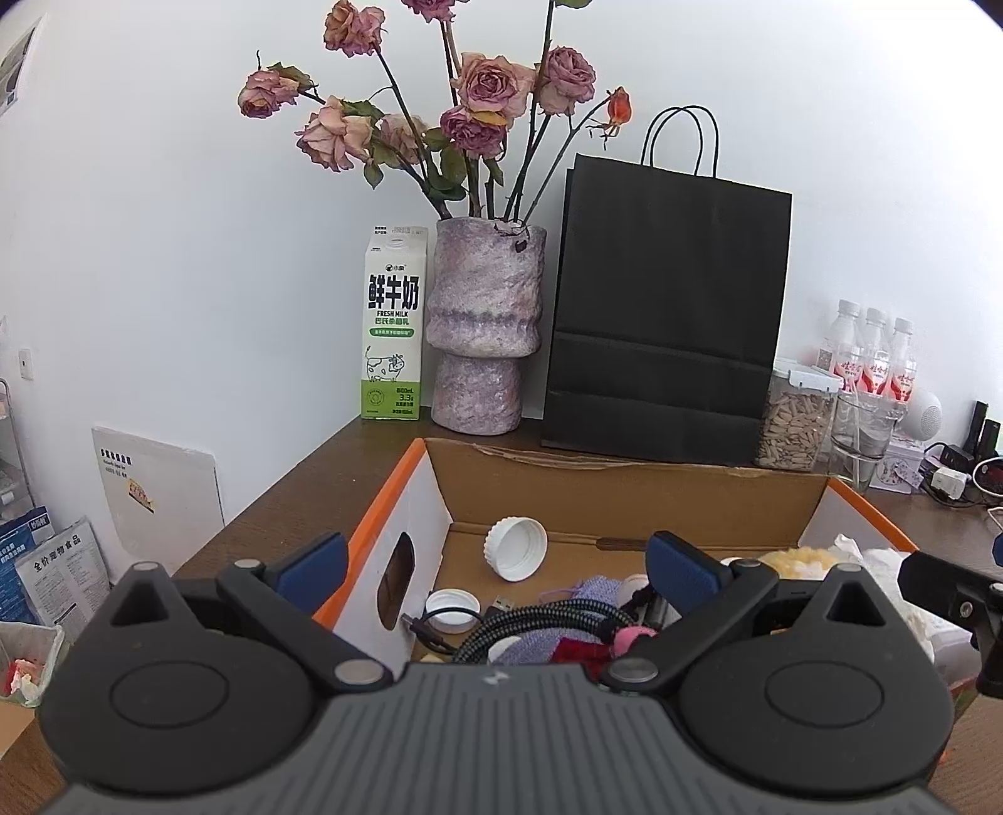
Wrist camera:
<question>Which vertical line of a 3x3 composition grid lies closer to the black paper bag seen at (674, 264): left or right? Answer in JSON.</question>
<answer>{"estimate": "right"}</answer>
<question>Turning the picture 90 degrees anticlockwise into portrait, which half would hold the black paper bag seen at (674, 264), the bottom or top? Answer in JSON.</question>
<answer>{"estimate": "top"}</answer>
